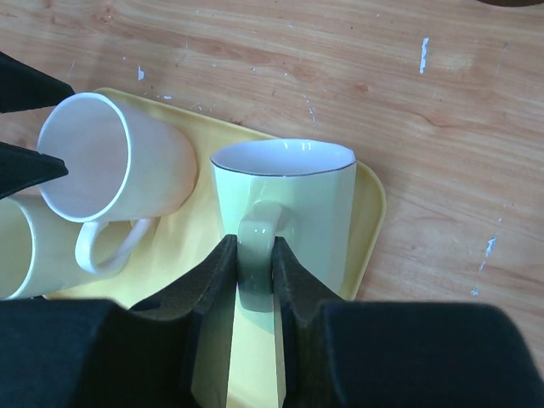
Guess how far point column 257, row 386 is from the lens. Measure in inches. The camera is 10.5 in from point column 257, row 386.
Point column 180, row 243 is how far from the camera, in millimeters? I'd estimate 296 mm.
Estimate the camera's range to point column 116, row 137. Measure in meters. 0.271 m from the camera.
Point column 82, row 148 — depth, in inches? Estimated at 10.0 in.
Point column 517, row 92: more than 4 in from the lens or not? yep
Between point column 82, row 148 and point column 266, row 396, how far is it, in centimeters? It's about 24.4 cm.
